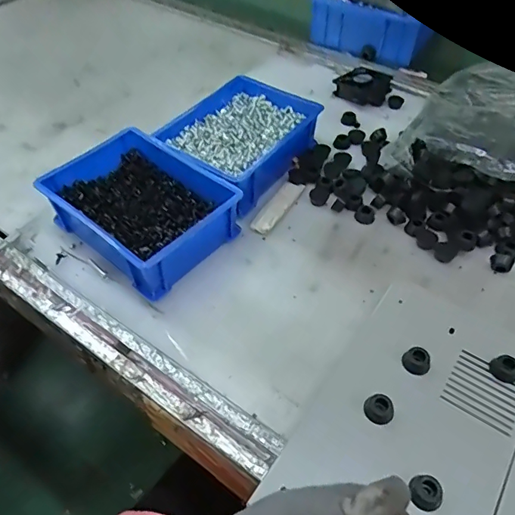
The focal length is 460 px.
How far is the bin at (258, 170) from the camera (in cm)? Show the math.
Opposite edges: (153, 136), (322, 106)
Actual span ≈ 23.2 cm
Span in the image = √((322 - 153)² + (136 - 106)²) = 172 px
Distance from the camera = focal length × actual span / span in the image = 460 × 23.2 / 172 = 62.0 cm
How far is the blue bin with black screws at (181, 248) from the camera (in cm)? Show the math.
Opposite edges: (78, 156), (204, 259)
Actual span ≈ 19.2 cm
Span in the image = √((204 - 78)² + (259 - 156)²) = 163 px
Distance from the camera = focal length × actual span / span in the image = 460 × 19.2 / 163 = 54.2 cm
